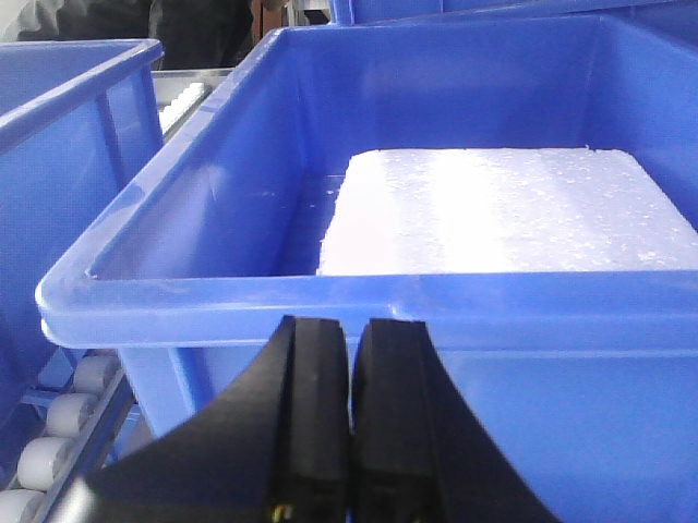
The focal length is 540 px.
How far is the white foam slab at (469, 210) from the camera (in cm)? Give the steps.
Actual span ≈ 24.2 cm
Opposite edges: (335, 212), (674, 207)
Span in the image = √((674 - 335)² + (212 - 207)²) = 339 px
Distance from the camera = focal length · actual span / span in the image = 540 · 24.2 / 339 = 38.5 cm
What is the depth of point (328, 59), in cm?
57.3
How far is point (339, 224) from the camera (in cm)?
39.2
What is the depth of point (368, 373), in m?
0.094
